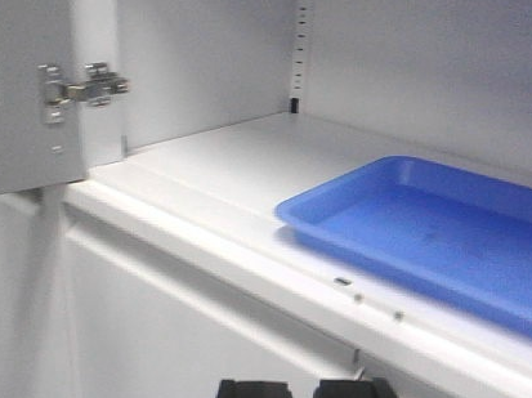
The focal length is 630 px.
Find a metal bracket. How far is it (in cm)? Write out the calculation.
Position in the image: (58, 92)
Edges: (40, 94), (127, 90)
Apparent span = √((127 − 40)² + (94 − 90)²) = 87 px
Actual span ≈ 9.6 cm
Depth = focal length × actual span / apparent span = 630 × 9.6 / 87 = 69.5 cm
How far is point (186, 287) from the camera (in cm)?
63.4
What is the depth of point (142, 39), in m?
0.764
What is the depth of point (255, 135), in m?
0.910
